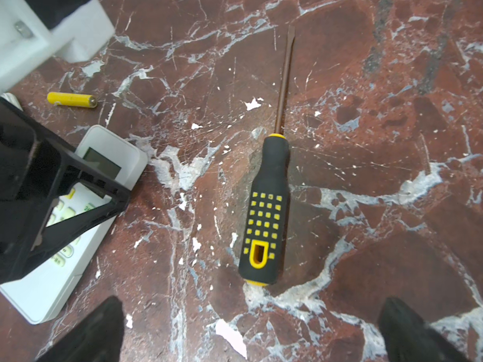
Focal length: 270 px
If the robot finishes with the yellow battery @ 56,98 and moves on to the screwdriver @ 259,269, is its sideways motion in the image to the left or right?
right

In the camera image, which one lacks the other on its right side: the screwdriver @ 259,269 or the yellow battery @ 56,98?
the screwdriver

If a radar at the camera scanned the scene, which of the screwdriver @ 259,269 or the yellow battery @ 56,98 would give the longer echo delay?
the yellow battery

